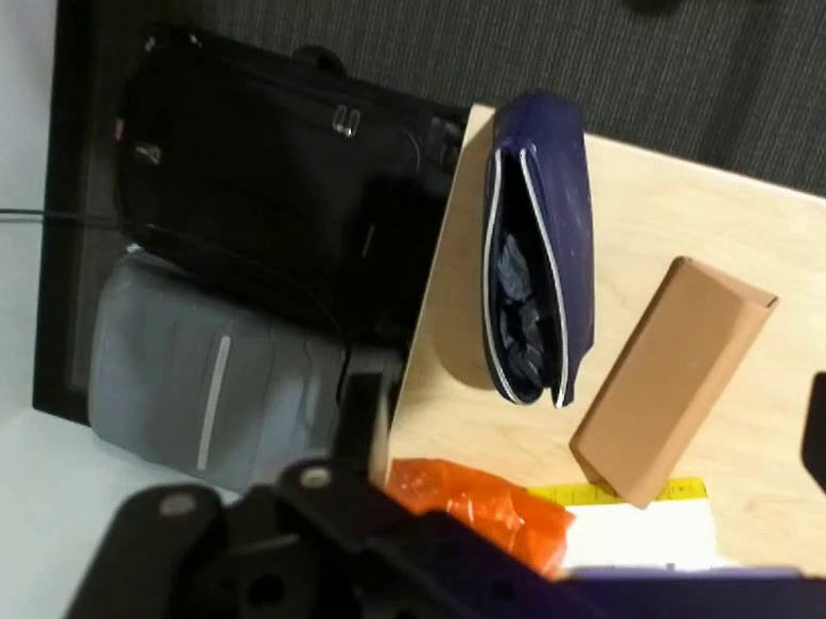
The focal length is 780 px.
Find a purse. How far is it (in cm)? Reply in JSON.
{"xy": [561, 230], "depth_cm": 43.5}
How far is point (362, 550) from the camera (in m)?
0.093
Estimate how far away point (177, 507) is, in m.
0.106
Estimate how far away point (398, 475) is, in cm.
59.1
